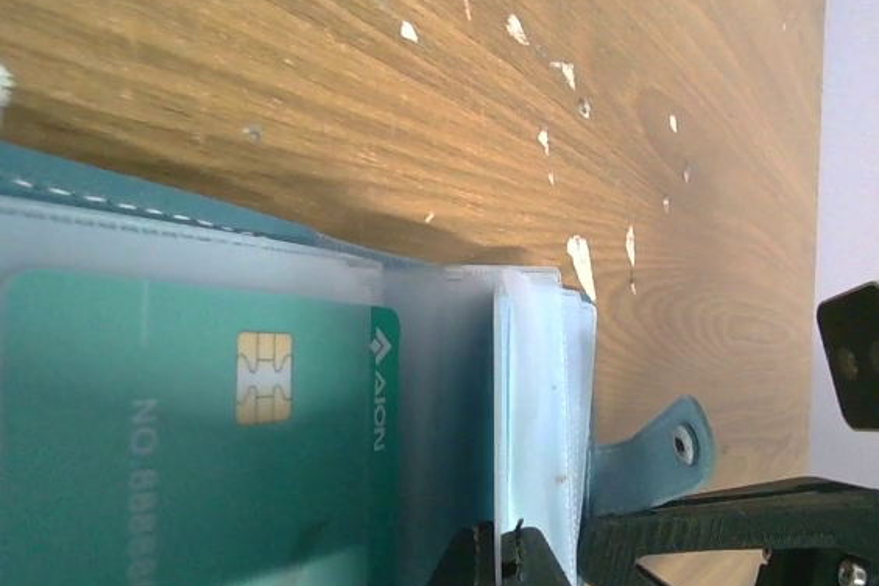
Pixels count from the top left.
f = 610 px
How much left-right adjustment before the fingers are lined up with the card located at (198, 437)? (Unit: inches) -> Left: 1.6 inches
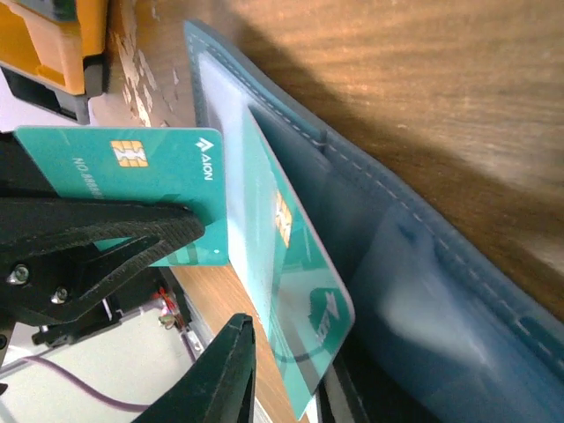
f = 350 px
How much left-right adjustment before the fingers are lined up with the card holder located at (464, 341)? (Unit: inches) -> Right: 1.1 inches
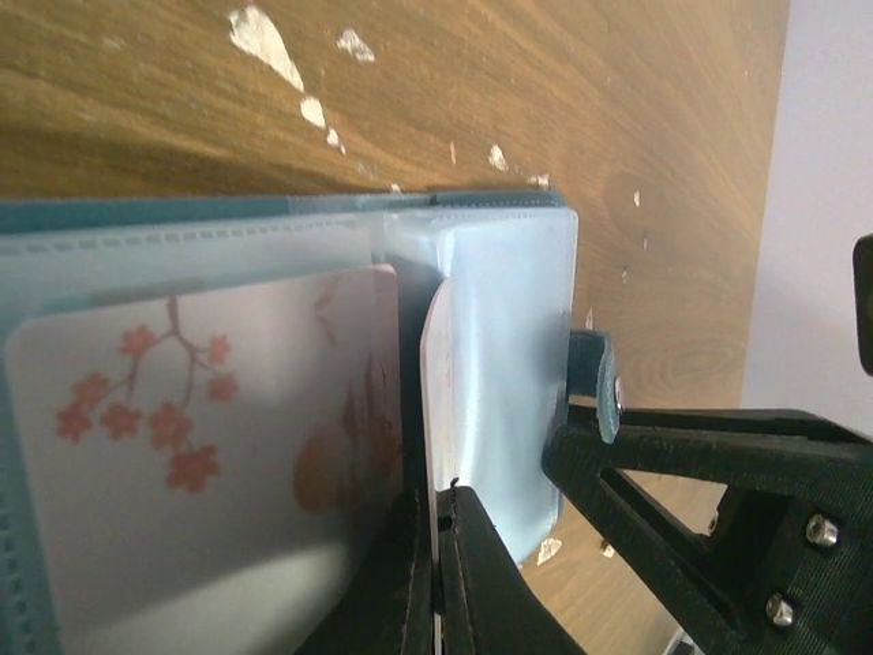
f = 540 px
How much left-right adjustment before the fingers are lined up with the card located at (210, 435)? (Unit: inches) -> Left: 1.2 inches
